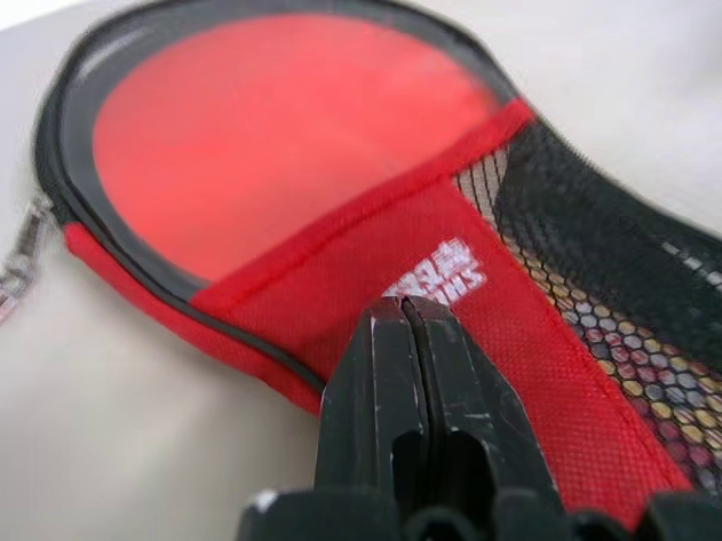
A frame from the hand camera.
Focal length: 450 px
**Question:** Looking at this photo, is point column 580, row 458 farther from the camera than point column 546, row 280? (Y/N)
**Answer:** N

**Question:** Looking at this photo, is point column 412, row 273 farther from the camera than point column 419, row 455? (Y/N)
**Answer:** Y

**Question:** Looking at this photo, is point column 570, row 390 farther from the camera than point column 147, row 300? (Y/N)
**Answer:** N

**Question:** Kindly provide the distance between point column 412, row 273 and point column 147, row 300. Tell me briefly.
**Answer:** Straight line: 71 mm.

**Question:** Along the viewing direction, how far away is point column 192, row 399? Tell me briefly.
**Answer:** Roughly 115 mm.

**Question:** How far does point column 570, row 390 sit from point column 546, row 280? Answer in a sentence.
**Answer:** That's roughly 36 mm.

